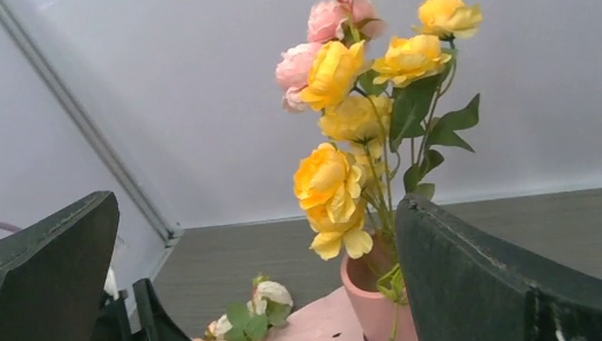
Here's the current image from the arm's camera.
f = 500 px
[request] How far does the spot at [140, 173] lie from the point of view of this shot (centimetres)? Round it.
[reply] 116 cm
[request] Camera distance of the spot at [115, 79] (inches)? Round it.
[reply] 40 in
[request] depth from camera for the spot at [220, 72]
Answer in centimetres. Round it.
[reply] 91 cm
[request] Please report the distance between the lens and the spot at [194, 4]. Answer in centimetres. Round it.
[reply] 84 cm
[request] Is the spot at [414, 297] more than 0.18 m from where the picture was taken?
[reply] no
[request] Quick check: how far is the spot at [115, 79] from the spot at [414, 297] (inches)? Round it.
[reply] 39 in
